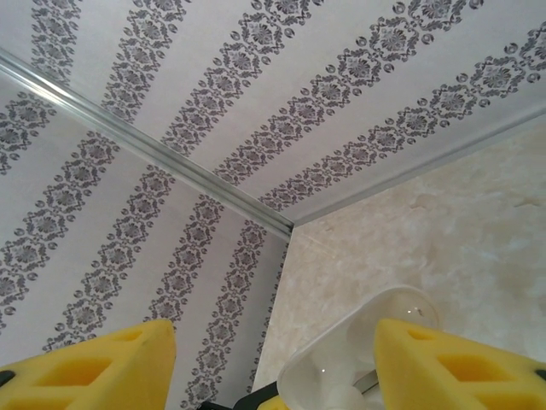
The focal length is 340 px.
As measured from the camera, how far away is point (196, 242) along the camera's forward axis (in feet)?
2.519

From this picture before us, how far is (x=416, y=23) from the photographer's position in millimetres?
408

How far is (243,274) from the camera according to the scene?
0.809 meters

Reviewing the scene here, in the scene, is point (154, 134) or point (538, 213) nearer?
point (538, 213)

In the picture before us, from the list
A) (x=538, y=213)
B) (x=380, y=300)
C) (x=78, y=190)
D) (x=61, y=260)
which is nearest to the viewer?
(x=380, y=300)

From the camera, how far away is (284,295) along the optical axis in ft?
2.396

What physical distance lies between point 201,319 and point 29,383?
0.700 m

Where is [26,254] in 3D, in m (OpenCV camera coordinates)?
(-0.432, 0.081, 0.580)

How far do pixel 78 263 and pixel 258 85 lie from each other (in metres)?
0.460

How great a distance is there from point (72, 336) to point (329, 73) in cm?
61.4

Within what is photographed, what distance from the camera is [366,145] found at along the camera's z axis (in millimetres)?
601

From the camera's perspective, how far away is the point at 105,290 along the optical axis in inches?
24.94

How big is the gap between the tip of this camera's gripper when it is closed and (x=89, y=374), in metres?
0.046

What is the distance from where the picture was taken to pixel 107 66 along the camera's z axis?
1.973 feet

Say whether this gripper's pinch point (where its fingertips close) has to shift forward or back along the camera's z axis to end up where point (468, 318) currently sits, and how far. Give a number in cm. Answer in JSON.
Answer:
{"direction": "forward", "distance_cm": 29.4}

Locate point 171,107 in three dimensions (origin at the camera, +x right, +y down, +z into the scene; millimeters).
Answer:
(-198, -197, 650)

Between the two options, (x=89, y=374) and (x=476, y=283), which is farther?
(x=476, y=283)

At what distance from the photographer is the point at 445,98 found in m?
0.481

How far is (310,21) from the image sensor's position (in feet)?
1.451

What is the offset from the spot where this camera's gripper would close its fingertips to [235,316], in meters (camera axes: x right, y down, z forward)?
(-0.088, 0.211, 0.672)

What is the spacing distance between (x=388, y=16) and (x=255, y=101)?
250 mm

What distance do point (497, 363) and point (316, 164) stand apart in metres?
0.627

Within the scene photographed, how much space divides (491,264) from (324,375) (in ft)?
1.233

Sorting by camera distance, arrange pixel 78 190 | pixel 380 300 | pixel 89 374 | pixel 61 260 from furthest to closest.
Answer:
pixel 78 190, pixel 61 260, pixel 380 300, pixel 89 374

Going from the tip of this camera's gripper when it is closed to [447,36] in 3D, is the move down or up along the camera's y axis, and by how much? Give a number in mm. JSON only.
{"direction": "up", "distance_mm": 248}

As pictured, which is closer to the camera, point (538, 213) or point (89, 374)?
point (89, 374)

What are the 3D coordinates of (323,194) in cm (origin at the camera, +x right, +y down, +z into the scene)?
(11.4, -3.2, 75.8)
